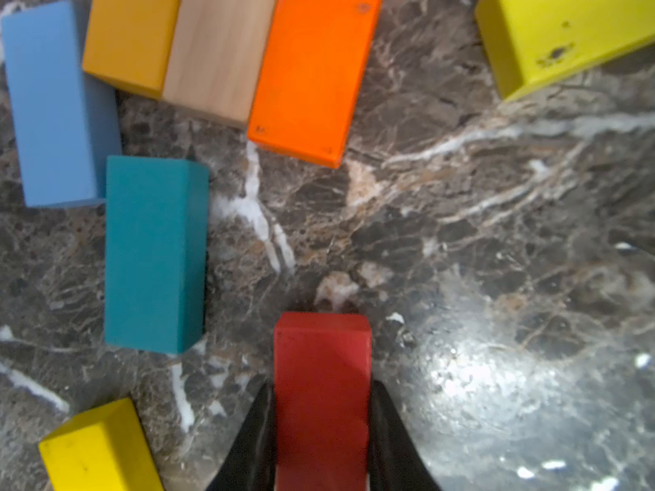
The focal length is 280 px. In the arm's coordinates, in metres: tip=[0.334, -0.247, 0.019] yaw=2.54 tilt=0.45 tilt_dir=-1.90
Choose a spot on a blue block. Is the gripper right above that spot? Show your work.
Blue block: pixel (64, 106)
Spot straight below the gripper: (315, 394)
Gap right in the picture ≈ -0.083 m
Gap up in the picture ≈ 0.092 m
Picture right, in the arm's axes = (cos(yaw), sin(yaw)) = (cos(2.54), sin(2.54)) = (-0.824, 0.566)
Picture up, in the arm's axes = (-sin(yaw), cos(yaw)) = (-0.566, -0.824)
Move = gap right * picture right + gap up * picture up = -0.083 * (-0.824, 0.566) + 0.092 * (-0.566, -0.824) = (0.016, -0.123) m
Target = tip + move = (0.334, -0.247) + (0.016, -0.123) = (0.350, -0.370) m
Length of the move = sqrt(0.016^2 + (-0.123)^2) = 0.124 m
Lined up (within 0.02 m)? 0.124 >= 0.02, so no
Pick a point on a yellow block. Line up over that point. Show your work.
Yellow block: pixel (94, 452)
Spot straight below the gripper: (315, 394)
Gap right in the picture ≈ -0.078 m
Gap up in the picture ≈ -0.021 m
Picture right, in the arm's axes = (cos(yaw), sin(yaw)) = (cos(2.54), sin(2.54)) = (-0.824, 0.566)
Picture up, in the arm's axes = (-sin(yaw), cos(yaw)) = (-0.566, -0.824)
Move = gap right * picture right + gap up * picture up = -0.078 * (-0.824, 0.566) + (-0.021) * (-0.566, -0.824) = (0.076, -0.027) m
Target = tip + move = (0.334, -0.247) + (0.076, -0.027) = (0.410, -0.274) m
Length of the move = sqrt(0.076^2 + (-0.027)^2) = 0.081 m
Lined up to begin with (within 0.02 m)? 0.081 >= 0.02, so no
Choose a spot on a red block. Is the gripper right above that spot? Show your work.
Red block: pixel (320, 343)
Spot straight below the gripper: (315, 394)
Gap right in the picture ≈ 0.003 m
Gap up in the picture ≈ 0.022 m
Picture right, in the arm's axes = (cos(yaw), sin(yaw)) = (cos(2.54), sin(2.54)) = (-0.824, 0.566)
Picture up, in the arm's axes = (-sin(yaw), cos(yaw)) = (-0.566, -0.824)
Move = gap right * picture right + gap up * picture up = 0.003 * (-0.824, 0.566) + 0.022 * (-0.566, -0.824) = (-0.015, -0.016) m
Target = tip + move = (0.334, -0.247) + (-0.015, -0.016) = (0.319, -0.263) m
Length of the move = sqrt((-0.015)^2 + (-0.016)^2) = 0.022 m
Lined up (within 0.02 m)? 0.022 >= 0.02, so no
